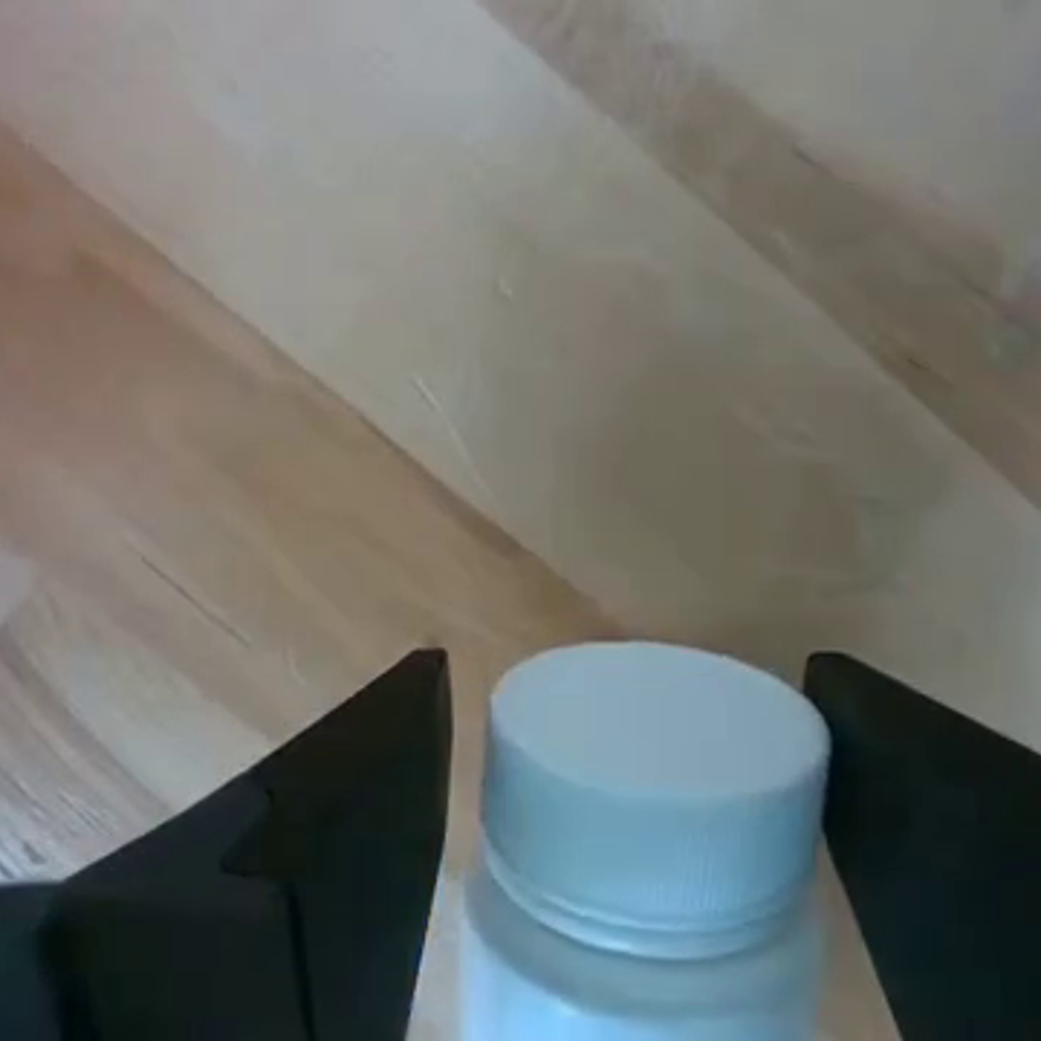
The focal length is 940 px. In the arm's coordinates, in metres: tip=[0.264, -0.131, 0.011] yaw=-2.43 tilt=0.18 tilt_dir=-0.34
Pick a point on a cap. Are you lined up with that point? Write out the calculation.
Cap: pixel (657, 735)
Spot straight below the gripper: (632, 692)
Gap right in the image ≈ 0.003 m
Gap up in the image ≈ 0.003 m
Image right, in the arm's axes = (cos(yaw), sin(yaw)) = (cos(-2.43), sin(-2.43)) = (-0.757, -0.653)
Image up, in the arm's axes = (-sin(yaw), cos(yaw)) = (0.653, -0.757)
Move = gap right · image right + gap up · image up = 0.003 · (-0.757, -0.653) + 0.003 · (0.653, -0.757) = (0.000, -0.004) m
Target = tip + move = (0.264, -0.131) + (0.000, -0.004) = (0.264, -0.135) m
Distance to move = √(0.000² + (-0.004)²) = 0.004 m
Lined up (within 0.02 m)? 0.004 < 0.02, so yes
